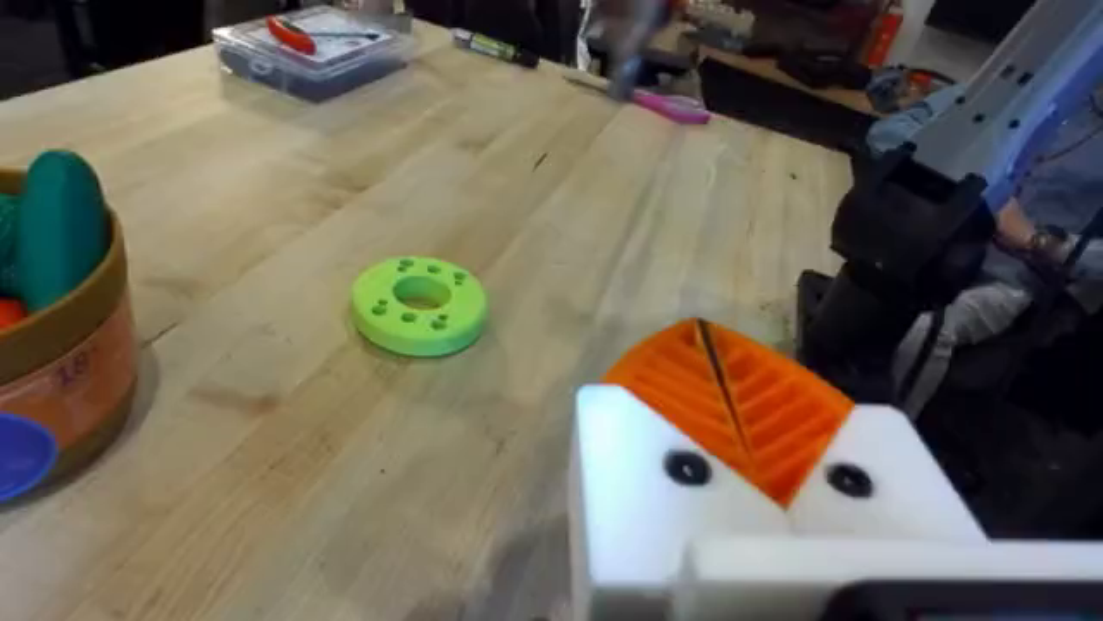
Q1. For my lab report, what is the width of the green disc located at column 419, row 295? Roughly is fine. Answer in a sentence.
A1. It's about 9cm across.

